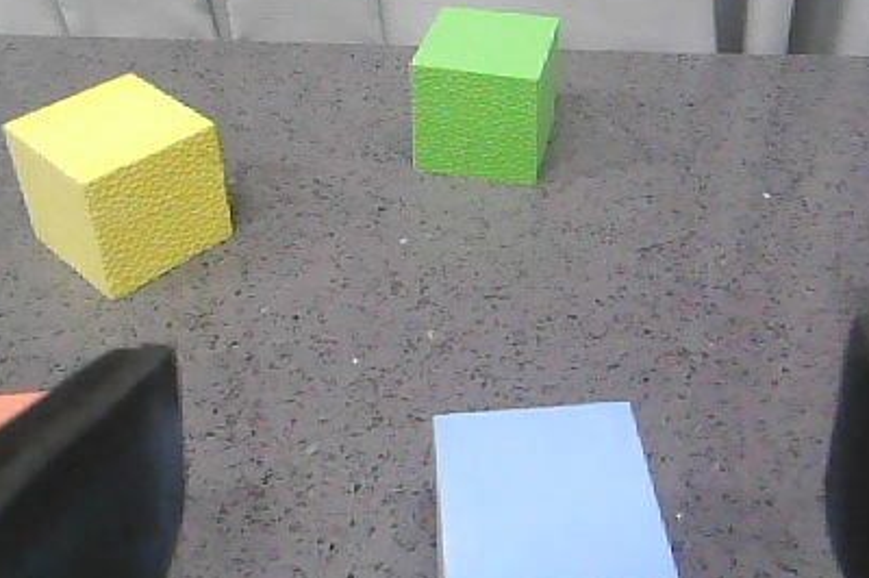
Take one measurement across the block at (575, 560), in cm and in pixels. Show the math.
Actual size ≈ 6.0 cm
Opposite edges: (441, 569), (671, 554)
Size in pixels = √((671 − 441)² + (569 − 554)²) = 230 px
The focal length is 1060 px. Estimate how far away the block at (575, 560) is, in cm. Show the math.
Depth = focal length × actual size ÷ size in pixels = 1060 × 6.0 ÷ 230 = 27.7 cm
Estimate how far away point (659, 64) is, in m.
0.613
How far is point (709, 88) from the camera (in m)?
0.594
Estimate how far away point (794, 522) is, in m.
0.359
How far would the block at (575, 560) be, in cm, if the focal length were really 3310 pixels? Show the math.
Depth = focal length × actual size ÷ size in pixels = 3310 × 6.0 ÷ 230 = 86.3 cm
